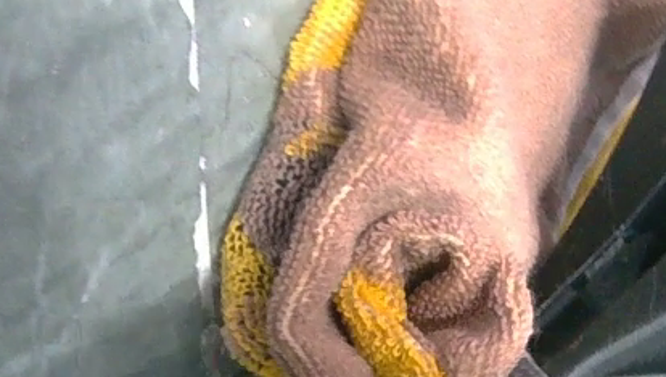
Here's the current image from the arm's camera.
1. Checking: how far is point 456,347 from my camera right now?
From the lens, point 456,347 is about 4.4 in away.
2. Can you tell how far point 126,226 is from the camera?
The camera's distance to point 126,226 comes out to 4.4 in.
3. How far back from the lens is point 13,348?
Point 13,348 is at a depth of 4.0 in.
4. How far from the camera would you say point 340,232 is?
The z-distance from the camera to point 340,232 is 4.5 in.
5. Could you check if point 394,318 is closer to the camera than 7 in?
Yep
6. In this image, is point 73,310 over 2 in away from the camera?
Yep
